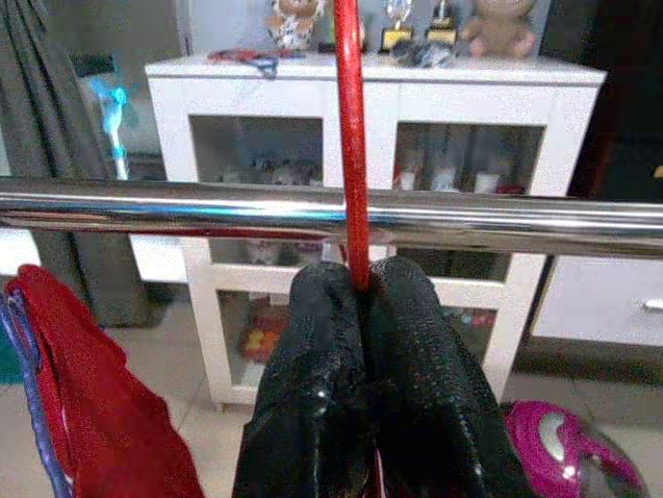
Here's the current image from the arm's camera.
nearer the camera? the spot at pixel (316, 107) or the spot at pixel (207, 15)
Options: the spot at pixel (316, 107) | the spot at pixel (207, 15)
the spot at pixel (316, 107)
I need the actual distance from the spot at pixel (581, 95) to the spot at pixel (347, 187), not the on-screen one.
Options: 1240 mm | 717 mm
717 mm
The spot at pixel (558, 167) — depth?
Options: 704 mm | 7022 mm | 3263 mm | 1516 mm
704 mm
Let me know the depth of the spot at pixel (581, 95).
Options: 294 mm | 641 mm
641 mm
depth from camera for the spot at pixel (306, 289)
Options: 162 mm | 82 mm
82 mm
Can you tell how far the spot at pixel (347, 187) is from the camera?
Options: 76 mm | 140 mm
76 mm
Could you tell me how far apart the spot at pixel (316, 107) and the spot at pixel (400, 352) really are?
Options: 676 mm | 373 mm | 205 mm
676 mm
